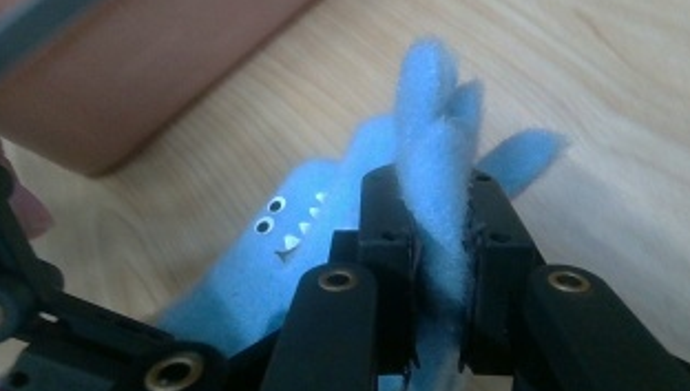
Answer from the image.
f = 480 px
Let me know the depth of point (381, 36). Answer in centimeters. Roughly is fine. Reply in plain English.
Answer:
Along the camera's viewing axis, point (381, 36) is 24 centimeters out.
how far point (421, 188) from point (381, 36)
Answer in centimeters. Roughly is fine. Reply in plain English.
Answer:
The 3D distance between point (421, 188) and point (381, 36) comes to 17 centimeters.
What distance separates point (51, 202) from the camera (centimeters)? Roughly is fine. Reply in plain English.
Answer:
From the lens, point (51, 202) is about 28 centimeters away.
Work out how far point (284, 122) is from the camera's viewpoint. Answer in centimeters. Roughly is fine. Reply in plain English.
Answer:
From the viewpoint of this photo, point (284, 122) is 24 centimeters away.
